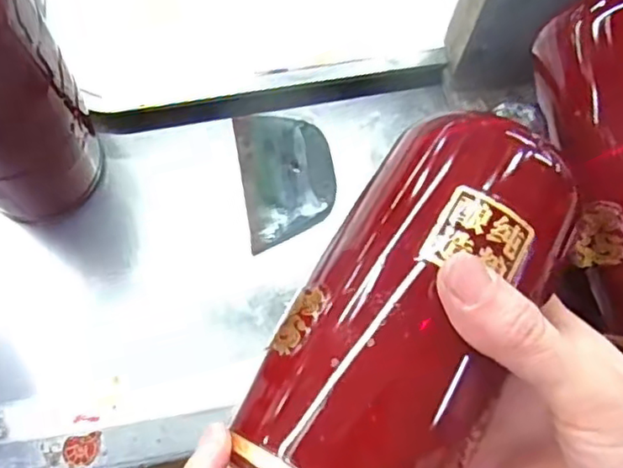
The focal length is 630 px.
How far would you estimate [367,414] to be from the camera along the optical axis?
197mm

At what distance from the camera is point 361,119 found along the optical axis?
0.410 metres

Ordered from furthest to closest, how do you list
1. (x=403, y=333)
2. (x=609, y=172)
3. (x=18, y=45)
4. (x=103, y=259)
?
(x=103, y=259) → (x=609, y=172) → (x=18, y=45) → (x=403, y=333)

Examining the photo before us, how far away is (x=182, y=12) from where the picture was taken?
0.439 meters

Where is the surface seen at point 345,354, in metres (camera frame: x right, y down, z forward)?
(0.011, 0.039, 0.206)

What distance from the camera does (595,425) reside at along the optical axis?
19.5 centimetres

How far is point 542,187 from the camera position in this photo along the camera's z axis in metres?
0.234

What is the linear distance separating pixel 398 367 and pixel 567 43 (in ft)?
0.629

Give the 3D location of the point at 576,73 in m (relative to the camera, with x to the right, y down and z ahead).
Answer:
(0.124, -0.075, 0.303)

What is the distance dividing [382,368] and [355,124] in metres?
0.237

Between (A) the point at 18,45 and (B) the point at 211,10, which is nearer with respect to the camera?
(A) the point at 18,45

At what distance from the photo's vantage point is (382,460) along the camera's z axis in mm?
195

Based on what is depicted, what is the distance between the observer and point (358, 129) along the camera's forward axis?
409 mm

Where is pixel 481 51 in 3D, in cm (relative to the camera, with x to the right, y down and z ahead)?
(10.0, -10.7, 37.8)

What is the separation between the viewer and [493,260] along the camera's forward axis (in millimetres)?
216

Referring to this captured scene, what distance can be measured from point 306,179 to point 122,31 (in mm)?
172

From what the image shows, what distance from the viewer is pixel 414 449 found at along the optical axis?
19.8cm

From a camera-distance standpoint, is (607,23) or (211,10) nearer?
(607,23)

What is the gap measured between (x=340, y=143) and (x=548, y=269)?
20.2 cm

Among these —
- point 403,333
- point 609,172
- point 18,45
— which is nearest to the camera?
point 403,333

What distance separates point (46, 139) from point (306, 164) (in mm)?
150

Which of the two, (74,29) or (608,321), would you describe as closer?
(608,321)

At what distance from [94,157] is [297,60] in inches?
5.64
